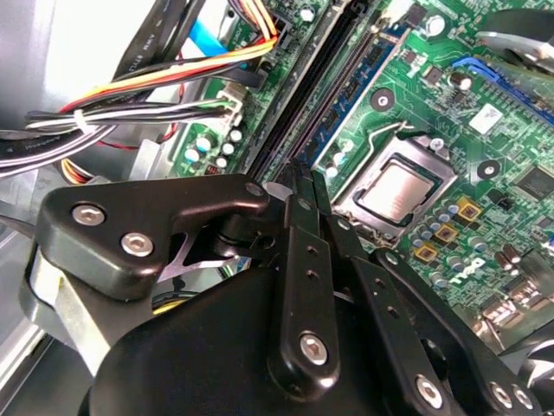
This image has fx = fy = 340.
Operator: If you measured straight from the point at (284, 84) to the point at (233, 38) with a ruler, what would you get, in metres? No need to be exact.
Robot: Around 0.03 m.
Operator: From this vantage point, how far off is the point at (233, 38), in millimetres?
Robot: Close to 164 mm.
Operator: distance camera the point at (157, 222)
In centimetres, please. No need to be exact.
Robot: Maybe 8 cm.
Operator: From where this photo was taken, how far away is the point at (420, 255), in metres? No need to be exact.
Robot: Estimated at 0.22 m.
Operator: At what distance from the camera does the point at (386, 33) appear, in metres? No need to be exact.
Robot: Estimated at 0.15 m.
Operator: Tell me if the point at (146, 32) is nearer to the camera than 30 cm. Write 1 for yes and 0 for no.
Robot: 1
